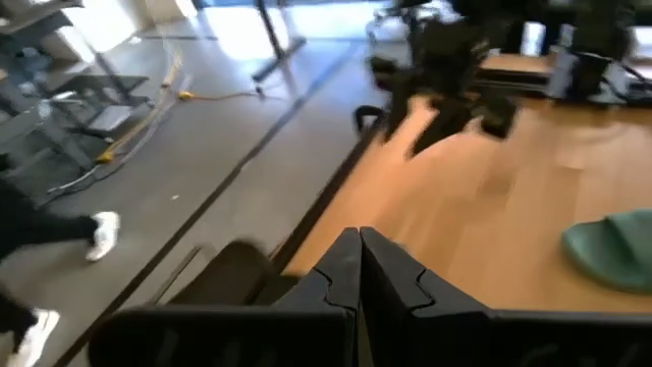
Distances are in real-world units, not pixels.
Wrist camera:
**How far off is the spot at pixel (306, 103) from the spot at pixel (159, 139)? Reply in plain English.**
About 4.0 feet, straight-line.

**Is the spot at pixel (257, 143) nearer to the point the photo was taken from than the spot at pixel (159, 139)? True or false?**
True.

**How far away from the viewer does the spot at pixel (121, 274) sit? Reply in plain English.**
About 5.8 feet.

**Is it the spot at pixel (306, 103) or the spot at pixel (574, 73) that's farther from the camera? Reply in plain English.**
Probably the spot at pixel (306, 103).

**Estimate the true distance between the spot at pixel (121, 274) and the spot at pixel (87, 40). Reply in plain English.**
roughly 6.8 feet

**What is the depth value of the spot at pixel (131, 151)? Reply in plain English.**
It's about 8.6 feet away.

